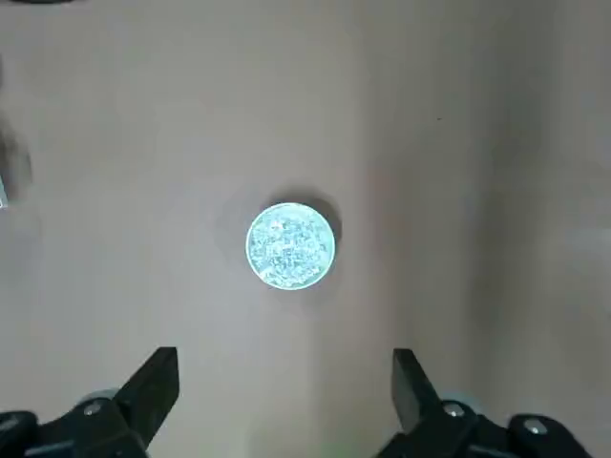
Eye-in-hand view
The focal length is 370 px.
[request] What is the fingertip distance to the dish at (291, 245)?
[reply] 42.7 centimeters
